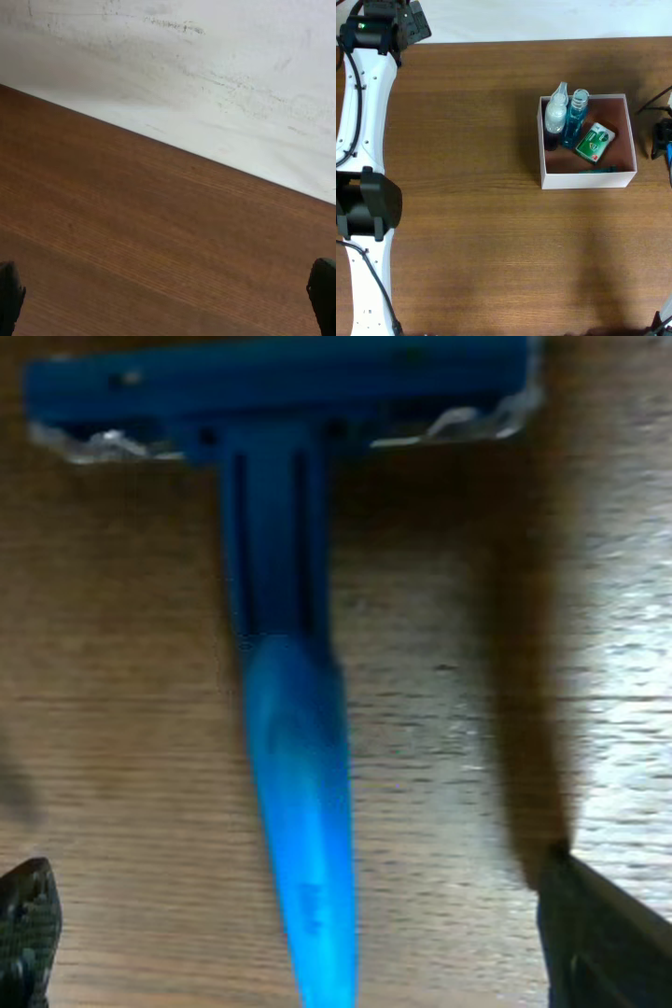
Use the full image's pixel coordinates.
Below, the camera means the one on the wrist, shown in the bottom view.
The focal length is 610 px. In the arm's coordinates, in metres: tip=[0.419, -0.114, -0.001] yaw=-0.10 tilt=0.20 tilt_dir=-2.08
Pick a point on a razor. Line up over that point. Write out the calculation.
Razor: at (287, 710)
Going straight down, the gripper lands at: (280, 893)
Error right in the image: about 0.001 m
Error up in the image: about 0.046 m
Image right, in the arm's axes = (cos(yaw), sin(yaw)) = (cos(-0.10), sin(-0.10)) = (0.995, -0.100)
Image up, in the arm's axes = (-sin(yaw), cos(yaw)) = (0.100, 0.995)
Move = error right * image right + error up * image up = 0.001 * (0.995, -0.100) + 0.046 * (0.100, 0.995) = (0.006, 0.046) m
Goal = tip + move = (0.419, -0.114) + (0.006, 0.046) = (0.425, -0.068) m
Distance to move = sqrt(0.006^2 + 0.046^2) = 0.046 m
Already lined up (within 0.02 m)? 0.046 >= 0.02, so no
